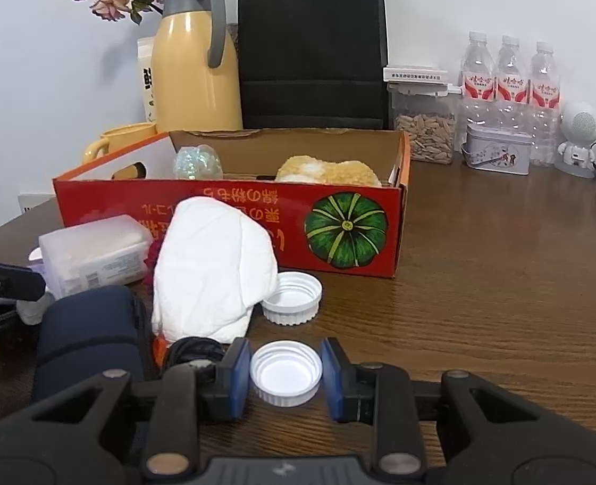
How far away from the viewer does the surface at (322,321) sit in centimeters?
24.8

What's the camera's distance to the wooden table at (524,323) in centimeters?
23.2

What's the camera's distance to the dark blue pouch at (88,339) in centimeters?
18.4

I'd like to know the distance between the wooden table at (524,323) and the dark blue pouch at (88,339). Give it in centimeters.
26.8

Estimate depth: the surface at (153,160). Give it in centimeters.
49.3

